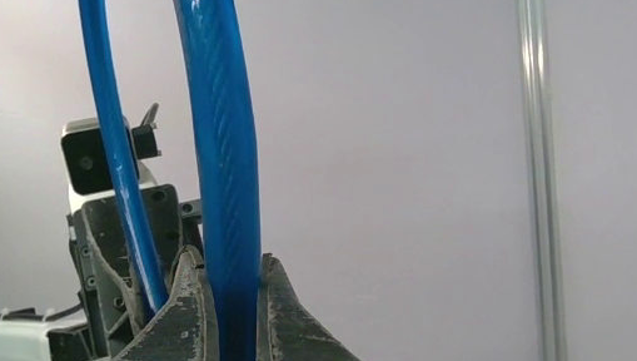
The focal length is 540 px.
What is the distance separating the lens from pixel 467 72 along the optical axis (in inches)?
37.21

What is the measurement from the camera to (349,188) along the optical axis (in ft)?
2.903

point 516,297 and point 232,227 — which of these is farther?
point 516,297

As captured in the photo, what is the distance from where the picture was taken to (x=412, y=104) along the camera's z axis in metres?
0.916

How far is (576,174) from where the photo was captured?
3.046ft

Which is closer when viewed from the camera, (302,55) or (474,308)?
(302,55)

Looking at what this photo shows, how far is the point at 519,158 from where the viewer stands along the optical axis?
0.977 metres

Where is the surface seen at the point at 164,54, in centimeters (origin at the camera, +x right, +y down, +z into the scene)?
(-22.8, -18.5, 78.0)

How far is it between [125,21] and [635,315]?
856mm

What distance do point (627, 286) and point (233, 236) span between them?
2.921 feet

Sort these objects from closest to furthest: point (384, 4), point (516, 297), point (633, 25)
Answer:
point (633, 25), point (384, 4), point (516, 297)

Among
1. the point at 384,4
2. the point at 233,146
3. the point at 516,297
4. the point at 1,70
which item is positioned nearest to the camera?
the point at 233,146

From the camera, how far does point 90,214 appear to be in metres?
0.279

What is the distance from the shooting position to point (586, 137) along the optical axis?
0.902 metres

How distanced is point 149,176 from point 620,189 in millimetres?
754

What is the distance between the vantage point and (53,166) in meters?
0.732

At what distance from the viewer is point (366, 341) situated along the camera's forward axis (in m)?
0.911

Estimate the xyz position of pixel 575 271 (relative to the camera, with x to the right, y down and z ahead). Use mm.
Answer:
(418, 151, 943)

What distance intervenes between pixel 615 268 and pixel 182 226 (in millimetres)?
786

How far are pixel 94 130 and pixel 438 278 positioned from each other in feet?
2.424

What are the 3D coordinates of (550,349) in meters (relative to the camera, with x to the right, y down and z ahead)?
(0.397, 0.294, 0.980)

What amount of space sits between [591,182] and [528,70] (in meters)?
0.213
